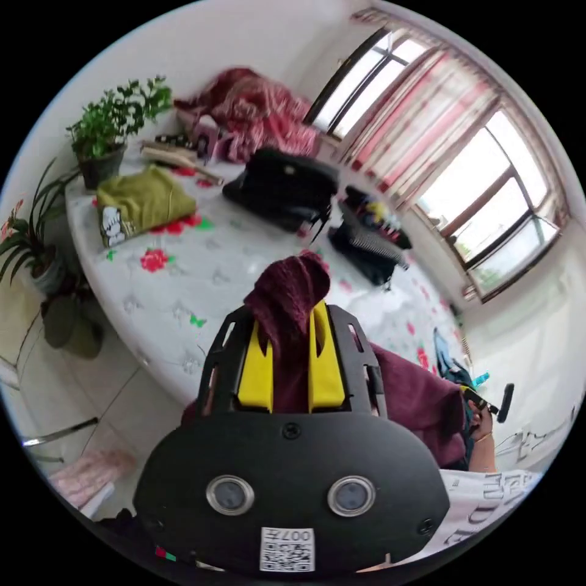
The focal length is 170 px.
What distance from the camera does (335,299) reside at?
0.642 meters

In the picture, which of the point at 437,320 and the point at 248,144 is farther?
the point at 437,320

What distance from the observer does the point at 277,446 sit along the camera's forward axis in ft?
0.135

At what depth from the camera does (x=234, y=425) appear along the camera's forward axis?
46 millimetres

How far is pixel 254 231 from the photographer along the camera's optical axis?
62.1 cm

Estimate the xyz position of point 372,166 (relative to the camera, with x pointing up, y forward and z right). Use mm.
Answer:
(1401, 1425, 827)

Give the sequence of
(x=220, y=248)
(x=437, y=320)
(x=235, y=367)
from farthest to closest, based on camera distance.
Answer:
(x=437, y=320), (x=220, y=248), (x=235, y=367)

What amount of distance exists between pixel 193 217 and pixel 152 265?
25.3 cm

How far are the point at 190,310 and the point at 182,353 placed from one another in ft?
0.346

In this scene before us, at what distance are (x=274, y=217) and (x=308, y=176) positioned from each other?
21.2 cm

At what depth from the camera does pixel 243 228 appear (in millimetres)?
601

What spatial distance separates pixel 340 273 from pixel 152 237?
0.733 metres

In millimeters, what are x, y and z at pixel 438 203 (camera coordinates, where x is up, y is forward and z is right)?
(1186, 1523, 1807)

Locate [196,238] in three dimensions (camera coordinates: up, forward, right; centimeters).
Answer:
(18.5, 47.3, -31.4)

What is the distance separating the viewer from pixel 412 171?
1.246 m

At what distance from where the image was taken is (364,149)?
1.341m

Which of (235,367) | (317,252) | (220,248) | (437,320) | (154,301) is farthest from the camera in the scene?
(437,320)

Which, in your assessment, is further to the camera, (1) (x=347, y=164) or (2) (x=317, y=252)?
(1) (x=347, y=164)

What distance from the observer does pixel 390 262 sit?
33.44 inches

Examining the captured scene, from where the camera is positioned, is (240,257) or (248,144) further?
(248,144)

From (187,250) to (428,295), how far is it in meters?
1.866

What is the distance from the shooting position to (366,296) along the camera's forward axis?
76.0cm

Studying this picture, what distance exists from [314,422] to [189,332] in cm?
37.7
